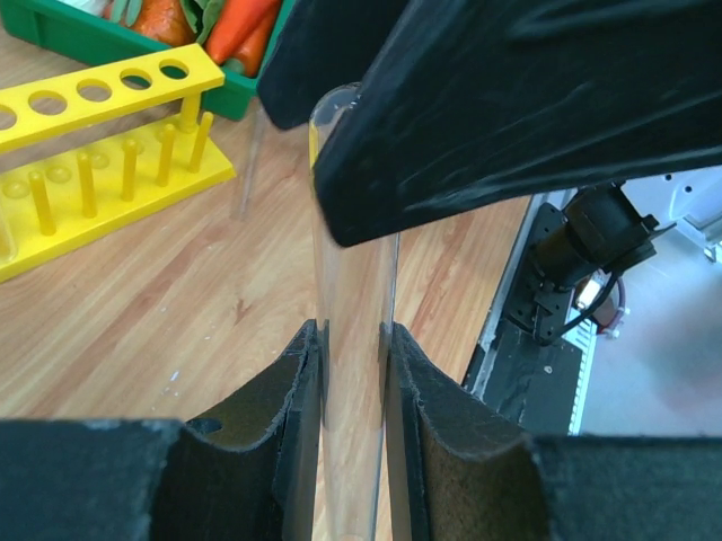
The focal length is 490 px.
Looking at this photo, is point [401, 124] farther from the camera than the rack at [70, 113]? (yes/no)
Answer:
No
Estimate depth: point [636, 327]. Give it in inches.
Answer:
Approximately 23 in.
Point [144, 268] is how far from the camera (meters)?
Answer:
0.39 m or so.
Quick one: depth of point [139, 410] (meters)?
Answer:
Estimated at 0.34 m.
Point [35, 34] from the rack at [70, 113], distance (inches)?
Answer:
Just about 7 in.
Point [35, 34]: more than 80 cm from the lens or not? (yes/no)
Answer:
No
